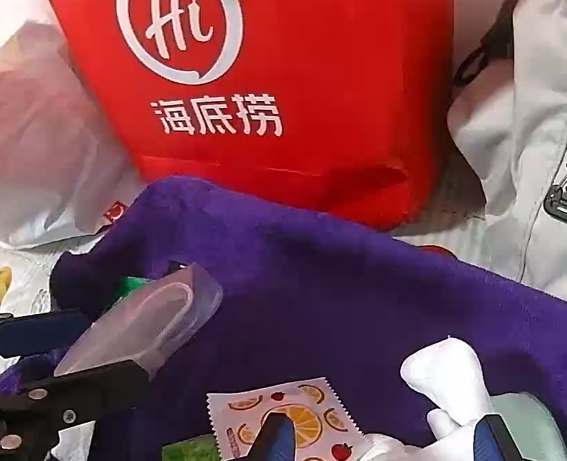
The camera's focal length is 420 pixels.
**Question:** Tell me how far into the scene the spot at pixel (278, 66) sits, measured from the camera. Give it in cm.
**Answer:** 20 cm.

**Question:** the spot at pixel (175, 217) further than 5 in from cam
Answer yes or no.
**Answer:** Yes.

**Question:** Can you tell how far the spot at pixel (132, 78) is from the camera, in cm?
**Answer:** 25 cm.

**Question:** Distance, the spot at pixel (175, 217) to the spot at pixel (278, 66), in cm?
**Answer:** 14 cm.

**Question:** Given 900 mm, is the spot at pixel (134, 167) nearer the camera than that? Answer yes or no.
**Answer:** Yes.

